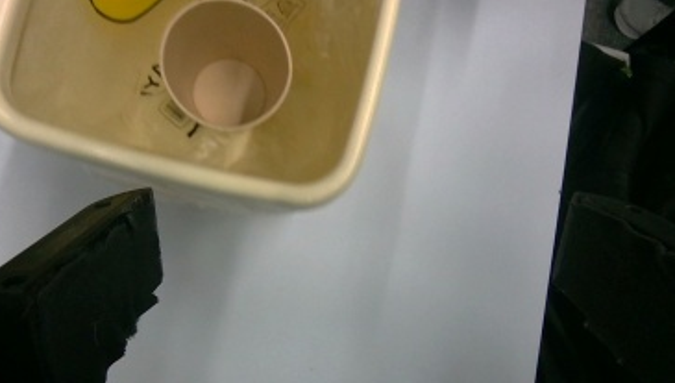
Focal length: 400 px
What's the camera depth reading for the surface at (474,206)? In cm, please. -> 33.0 centimetres
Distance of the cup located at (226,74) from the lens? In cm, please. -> 29.0 centimetres
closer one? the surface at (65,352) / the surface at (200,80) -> the surface at (65,352)
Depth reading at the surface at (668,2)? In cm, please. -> 109.6 centimetres
